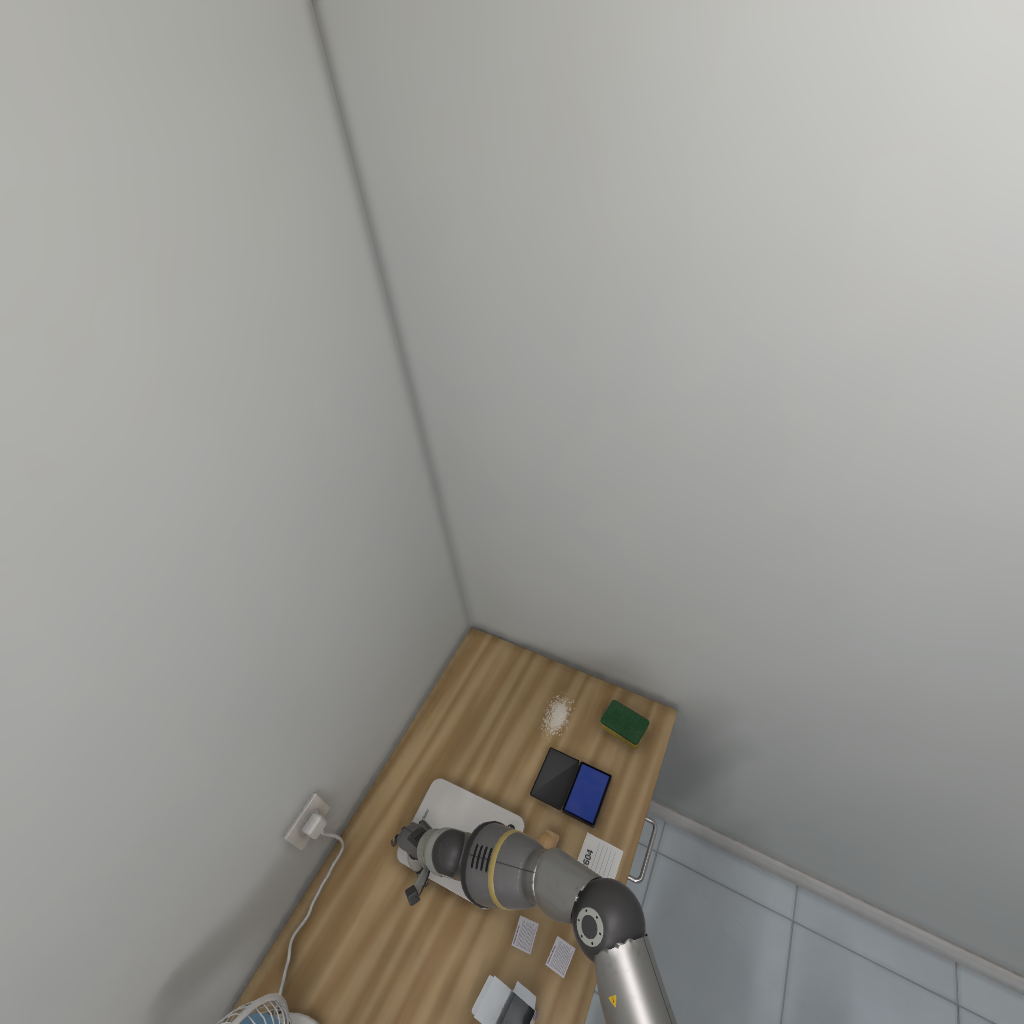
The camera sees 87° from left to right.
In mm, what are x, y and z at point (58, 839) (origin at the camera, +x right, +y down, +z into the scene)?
(-498, 359, 586)

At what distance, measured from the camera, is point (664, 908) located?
1.612m

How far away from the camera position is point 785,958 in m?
1.509

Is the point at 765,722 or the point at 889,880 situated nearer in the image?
the point at 765,722

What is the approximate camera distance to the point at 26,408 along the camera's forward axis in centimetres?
45.8

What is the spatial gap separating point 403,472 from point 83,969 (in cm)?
78.9

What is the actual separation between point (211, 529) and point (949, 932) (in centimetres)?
200.6

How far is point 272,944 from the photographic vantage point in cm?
102.0

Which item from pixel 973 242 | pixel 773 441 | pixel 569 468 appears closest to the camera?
pixel 973 242

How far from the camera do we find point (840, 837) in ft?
4.342

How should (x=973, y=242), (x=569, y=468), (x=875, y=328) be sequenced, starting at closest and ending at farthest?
(x=973, y=242), (x=875, y=328), (x=569, y=468)

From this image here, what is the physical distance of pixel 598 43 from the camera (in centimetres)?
49.8

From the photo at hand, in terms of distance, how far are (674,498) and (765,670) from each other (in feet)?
1.430

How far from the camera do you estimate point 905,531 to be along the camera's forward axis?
0.689m

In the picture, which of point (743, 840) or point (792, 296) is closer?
point (792, 296)

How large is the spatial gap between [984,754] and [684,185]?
102.7 centimetres

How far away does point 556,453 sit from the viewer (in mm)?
880

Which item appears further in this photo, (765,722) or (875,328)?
(765,722)

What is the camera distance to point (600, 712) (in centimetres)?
125.6

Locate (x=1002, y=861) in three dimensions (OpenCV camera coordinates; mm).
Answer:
(992, 707, 1080)

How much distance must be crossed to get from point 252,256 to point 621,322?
441 mm

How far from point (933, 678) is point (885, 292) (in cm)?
63.9

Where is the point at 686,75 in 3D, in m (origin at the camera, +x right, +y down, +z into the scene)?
(0.158, -0.396, 0.485)
